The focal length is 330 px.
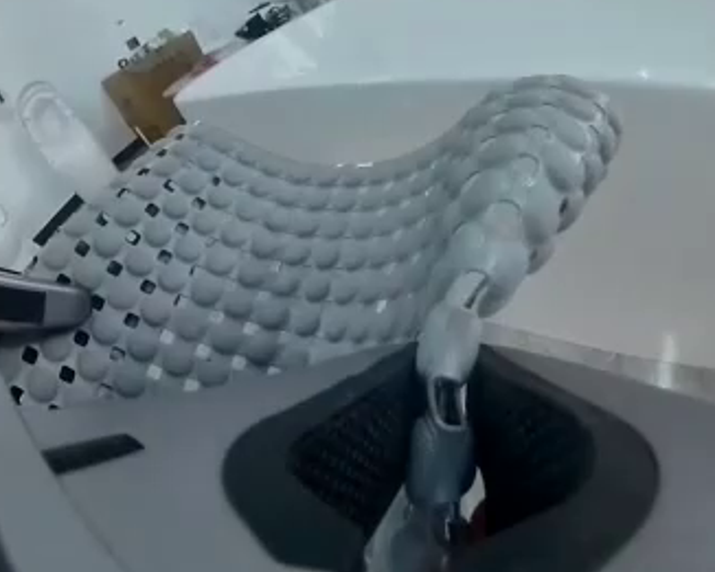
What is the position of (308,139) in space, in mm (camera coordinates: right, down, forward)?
(-80, -206, 461)

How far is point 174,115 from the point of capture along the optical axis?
211.2 centimetres

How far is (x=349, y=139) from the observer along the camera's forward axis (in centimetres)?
40.7

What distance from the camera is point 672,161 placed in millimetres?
183

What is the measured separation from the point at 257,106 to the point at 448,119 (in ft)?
1.054

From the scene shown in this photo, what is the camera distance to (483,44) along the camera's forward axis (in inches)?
27.50

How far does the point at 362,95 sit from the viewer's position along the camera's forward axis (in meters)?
0.331

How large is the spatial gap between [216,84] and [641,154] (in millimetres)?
854

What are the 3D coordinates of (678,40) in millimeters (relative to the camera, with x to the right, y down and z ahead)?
(695, -511, 363)

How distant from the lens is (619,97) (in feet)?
0.559

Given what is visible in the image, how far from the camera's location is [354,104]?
0.349 metres

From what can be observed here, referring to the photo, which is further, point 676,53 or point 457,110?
point 676,53

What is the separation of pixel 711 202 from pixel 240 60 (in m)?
0.979

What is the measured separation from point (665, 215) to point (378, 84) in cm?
33.2

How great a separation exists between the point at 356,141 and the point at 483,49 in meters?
0.641

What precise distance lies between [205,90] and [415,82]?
629 millimetres

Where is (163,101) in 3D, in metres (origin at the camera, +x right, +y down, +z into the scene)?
(-1.411, -1.133, 2.020)

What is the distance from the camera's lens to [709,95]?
0.124 meters

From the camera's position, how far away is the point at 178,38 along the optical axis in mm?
1882
